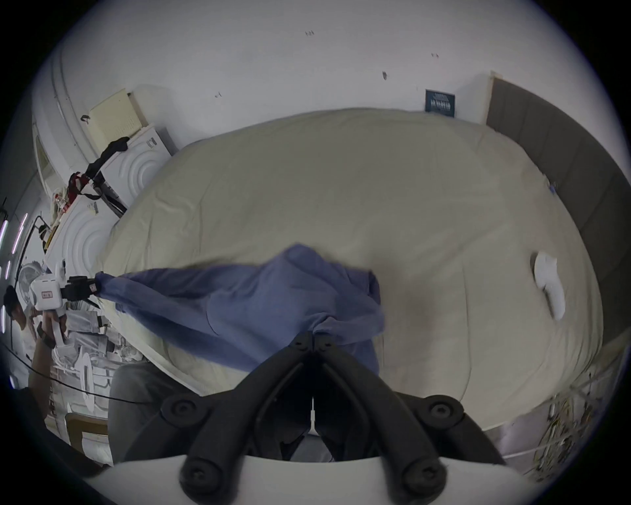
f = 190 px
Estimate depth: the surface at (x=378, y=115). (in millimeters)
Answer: Somewhere near 632 mm.
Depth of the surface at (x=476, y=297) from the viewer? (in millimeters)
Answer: 204 mm, roughly.
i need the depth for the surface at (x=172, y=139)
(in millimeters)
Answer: The surface at (x=172, y=139) sits about 1062 mm away.
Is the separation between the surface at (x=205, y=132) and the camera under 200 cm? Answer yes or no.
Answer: yes
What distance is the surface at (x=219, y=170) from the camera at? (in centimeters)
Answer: Estimated at 55.8 cm.
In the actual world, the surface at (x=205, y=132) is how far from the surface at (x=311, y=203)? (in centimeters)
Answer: It's about 129.6 cm.
